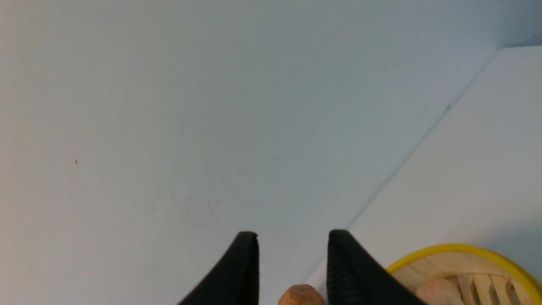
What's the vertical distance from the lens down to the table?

270 mm

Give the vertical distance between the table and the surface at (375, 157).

36 mm

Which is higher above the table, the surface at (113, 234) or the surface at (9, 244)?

the surface at (9, 244)

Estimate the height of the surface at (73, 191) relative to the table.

362 mm

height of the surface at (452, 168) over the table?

0 mm

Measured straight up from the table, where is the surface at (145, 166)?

306 mm

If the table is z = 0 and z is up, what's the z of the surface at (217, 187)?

204 mm

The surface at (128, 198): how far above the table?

300 mm

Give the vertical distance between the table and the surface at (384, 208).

0 mm

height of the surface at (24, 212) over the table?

398 mm

